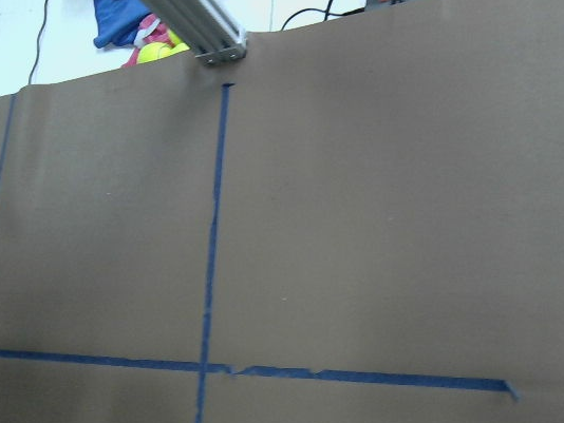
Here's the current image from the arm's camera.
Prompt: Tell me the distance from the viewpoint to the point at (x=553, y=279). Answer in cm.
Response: 41.2 centimetres

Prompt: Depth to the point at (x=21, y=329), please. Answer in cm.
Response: 66.4 centimetres

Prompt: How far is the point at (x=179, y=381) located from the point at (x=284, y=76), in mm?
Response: 372 millimetres

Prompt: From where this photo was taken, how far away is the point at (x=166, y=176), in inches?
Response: 24.6 inches

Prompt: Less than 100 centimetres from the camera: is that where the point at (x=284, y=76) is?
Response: yes

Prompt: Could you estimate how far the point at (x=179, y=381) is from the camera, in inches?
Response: 21.3 inches

